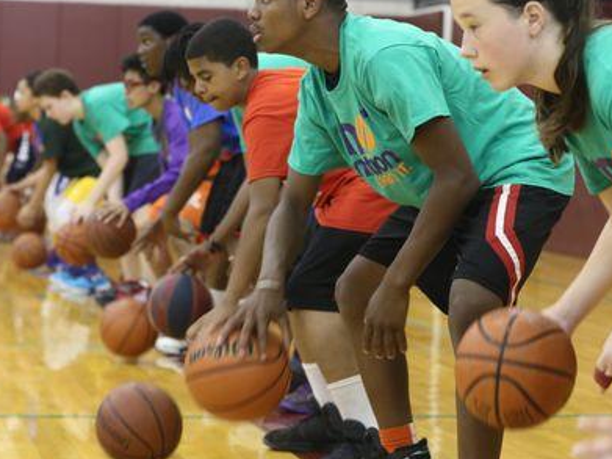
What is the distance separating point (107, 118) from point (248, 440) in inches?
167

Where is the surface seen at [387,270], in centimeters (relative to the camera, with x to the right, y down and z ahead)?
(23, 12, 382)

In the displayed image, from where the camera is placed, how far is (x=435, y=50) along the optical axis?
3.82 metres

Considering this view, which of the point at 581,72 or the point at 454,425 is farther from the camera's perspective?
the point at 454,425

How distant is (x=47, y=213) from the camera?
1055 centimetres

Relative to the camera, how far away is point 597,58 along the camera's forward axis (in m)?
2.87

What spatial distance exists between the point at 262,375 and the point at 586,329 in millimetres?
4942

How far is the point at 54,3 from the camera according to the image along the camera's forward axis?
16.4 meters

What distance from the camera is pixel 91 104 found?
9041 mm

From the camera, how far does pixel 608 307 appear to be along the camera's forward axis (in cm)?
961

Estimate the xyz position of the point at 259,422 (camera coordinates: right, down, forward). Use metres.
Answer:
(-0.19, 0.79, 5.55)

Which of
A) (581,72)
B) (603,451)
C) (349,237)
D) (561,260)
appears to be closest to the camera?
(603,451)

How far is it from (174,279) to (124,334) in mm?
655

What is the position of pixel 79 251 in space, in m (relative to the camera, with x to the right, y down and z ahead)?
(-1.43, 0.14, 8.51)

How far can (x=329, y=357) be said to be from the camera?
4.72 m

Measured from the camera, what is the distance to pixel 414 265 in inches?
137

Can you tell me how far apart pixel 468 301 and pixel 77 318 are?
5450 mm

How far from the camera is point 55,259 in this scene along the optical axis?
11.3 m

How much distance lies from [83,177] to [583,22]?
7368mm

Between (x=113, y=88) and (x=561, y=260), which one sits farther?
(x=561, y=260)

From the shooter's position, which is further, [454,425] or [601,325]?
[601,325]

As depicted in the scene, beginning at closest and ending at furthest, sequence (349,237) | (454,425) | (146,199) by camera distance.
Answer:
(349,237), (454,425), (146,199)

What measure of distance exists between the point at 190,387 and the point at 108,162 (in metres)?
5.26
